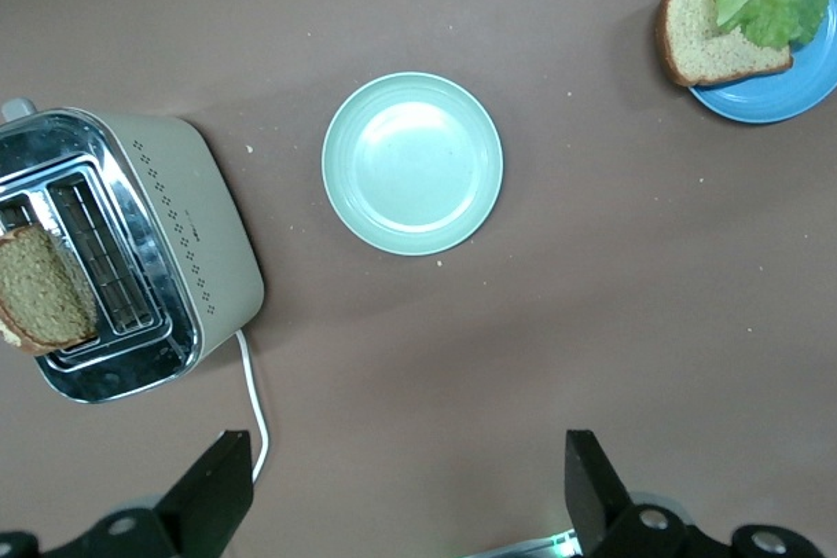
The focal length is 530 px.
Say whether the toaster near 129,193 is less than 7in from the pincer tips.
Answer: No.
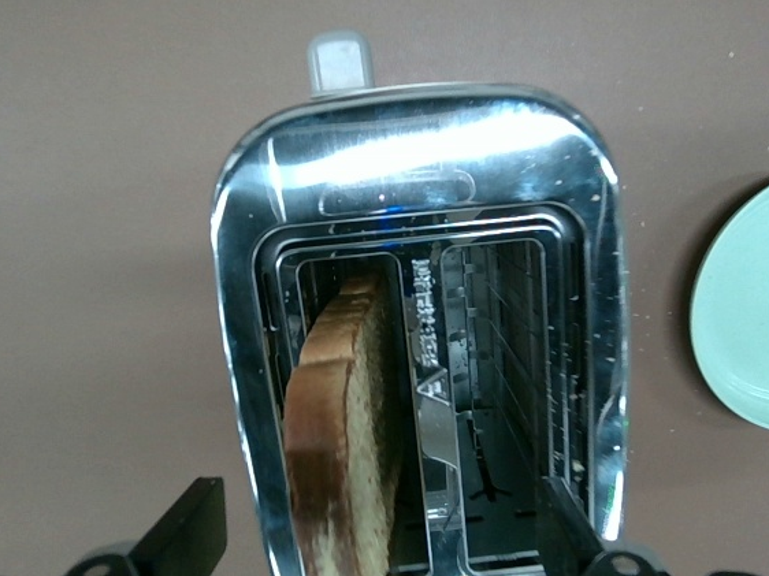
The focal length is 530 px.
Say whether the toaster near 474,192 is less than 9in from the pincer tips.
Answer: Yes.
